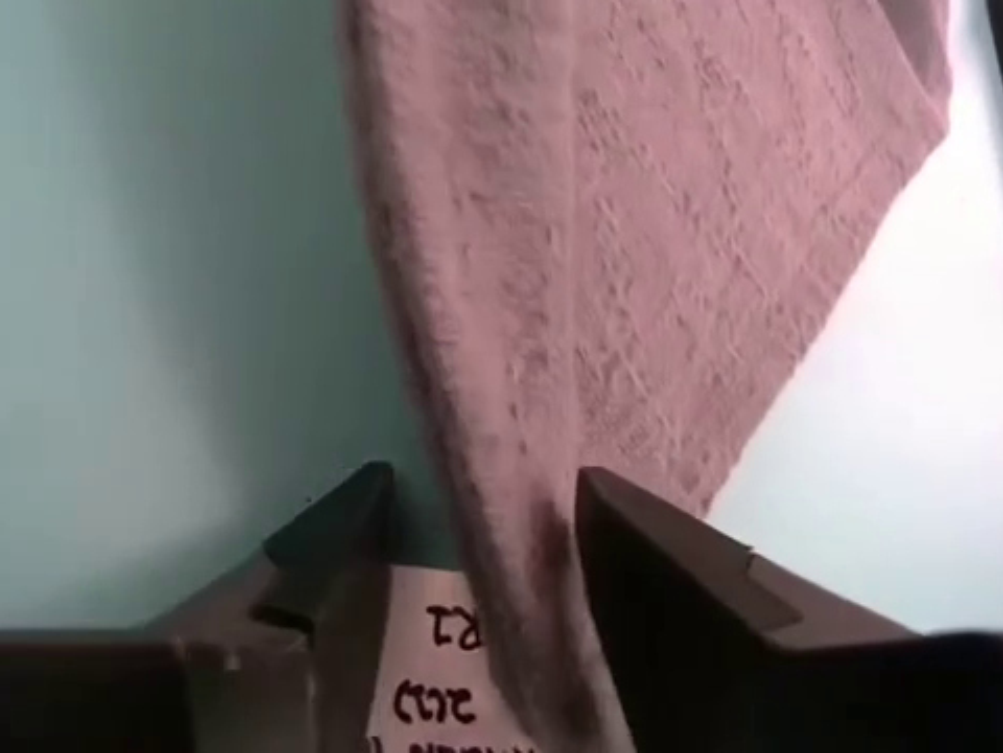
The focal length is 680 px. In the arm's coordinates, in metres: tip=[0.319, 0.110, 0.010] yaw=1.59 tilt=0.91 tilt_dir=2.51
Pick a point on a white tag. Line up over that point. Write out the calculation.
White tag: pixel (444, 649)
Going straight down, the gripper lands at: (486, 495)
Offset right in the picture ≈ -0.008 m
Offset up in the picture ≈ -0.024 m
Picture right, in the arm's axes = (cos(yaw), sin(yaw)) = (cos(1.59), sin(1.59)) = (-0.019, 1.000)
Picture up, in the arm's axes = (-sin(yaw), cos(yaw)) = (-1.000, -0.019)
Move = offset right × picture right + offset up × picture up = -0.008 × (-0.019, 1.000) + (-0.024) × (-1.000, -0.019) = (0.024, -0.008) m
Target = tip + move = (0.319, 0.110) + (0.024, -0.008) = (0.343, 0.102) m
Length of the move = √(0.024² + (-0.008)²) = 0.025 m
Lined up already (within 0.02 m)? 0.025 ≥ 0.02, so no
